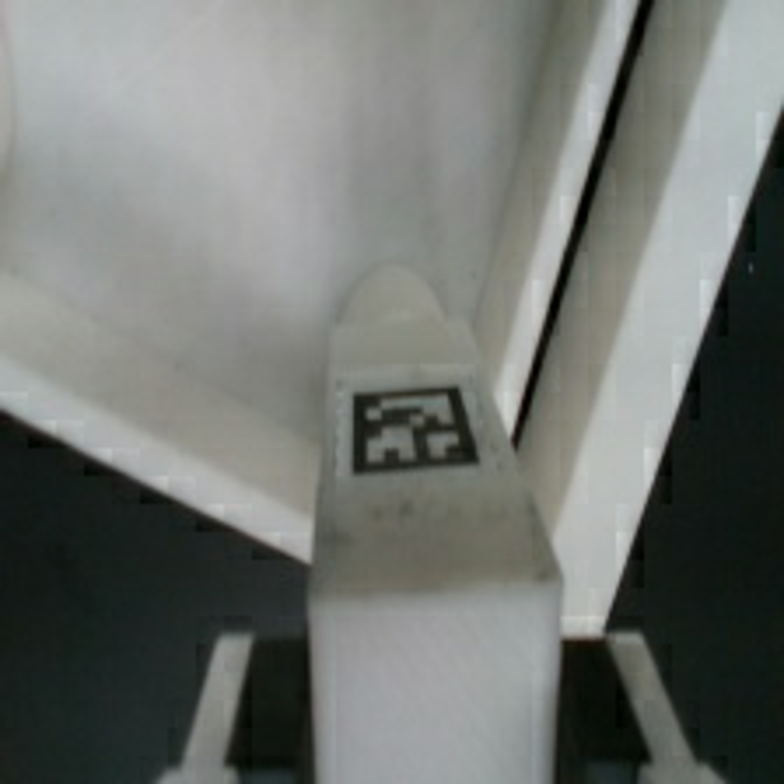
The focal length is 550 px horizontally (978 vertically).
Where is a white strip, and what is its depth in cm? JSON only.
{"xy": [684, 162], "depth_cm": 12.8}
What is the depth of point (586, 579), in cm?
14.4
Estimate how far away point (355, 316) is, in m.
0.15
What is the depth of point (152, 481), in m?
0.13
